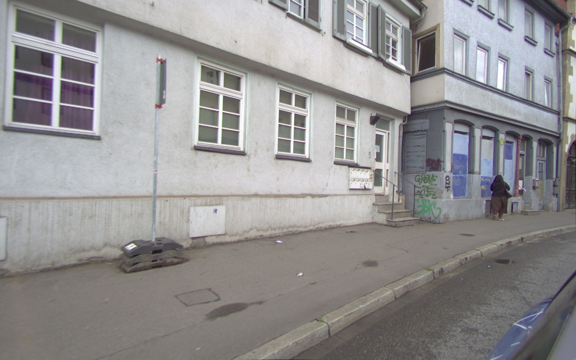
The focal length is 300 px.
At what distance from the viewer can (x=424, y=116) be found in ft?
34.6

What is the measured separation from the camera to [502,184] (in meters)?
10.9

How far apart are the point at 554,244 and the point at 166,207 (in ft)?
30.7

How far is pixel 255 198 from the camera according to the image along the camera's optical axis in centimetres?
627

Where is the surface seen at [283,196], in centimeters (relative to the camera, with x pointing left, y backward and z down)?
(1, -676, 44)

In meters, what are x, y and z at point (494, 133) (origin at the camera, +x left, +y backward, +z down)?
(-8.30, -11.77, -1.63)

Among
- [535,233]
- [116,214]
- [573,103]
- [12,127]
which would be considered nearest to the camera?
[12,127]

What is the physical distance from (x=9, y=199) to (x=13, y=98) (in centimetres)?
128

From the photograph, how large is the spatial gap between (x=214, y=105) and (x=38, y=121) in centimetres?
281

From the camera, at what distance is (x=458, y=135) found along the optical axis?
10.6 meters

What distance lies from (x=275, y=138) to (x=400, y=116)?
5654 millimetres

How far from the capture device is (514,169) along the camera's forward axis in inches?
510

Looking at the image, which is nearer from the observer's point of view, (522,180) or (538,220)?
(538,220)

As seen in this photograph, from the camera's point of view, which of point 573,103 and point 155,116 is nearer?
point 155,116

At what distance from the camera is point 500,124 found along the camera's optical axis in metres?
11.7

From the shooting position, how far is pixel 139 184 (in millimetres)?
4861

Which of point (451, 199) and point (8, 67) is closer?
point (8, 67)

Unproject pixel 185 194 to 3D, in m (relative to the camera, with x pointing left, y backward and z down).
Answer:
(1.77, -5.36, 0.31)

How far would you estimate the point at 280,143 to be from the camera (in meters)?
6.93

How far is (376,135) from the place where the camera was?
936 cm

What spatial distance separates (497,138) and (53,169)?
1418cm

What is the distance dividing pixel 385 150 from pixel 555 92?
11453mm

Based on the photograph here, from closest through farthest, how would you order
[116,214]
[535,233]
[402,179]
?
[116,214]
[535,233]
[402,179]
